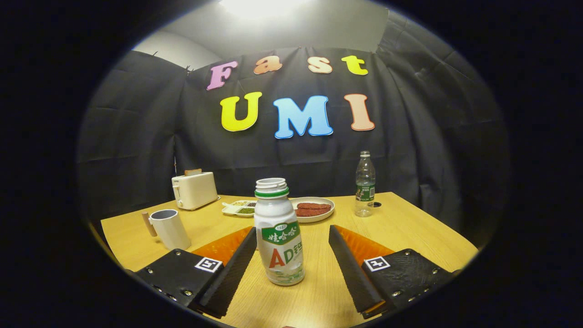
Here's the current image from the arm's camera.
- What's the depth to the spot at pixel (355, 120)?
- 764 mm
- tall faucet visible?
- nope
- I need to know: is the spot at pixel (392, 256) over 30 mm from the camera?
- yep
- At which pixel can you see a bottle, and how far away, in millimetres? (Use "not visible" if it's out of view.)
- (278, 232), 141 mm
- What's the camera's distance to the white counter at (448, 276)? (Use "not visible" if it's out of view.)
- not visible
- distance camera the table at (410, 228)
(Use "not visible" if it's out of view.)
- 255 mm
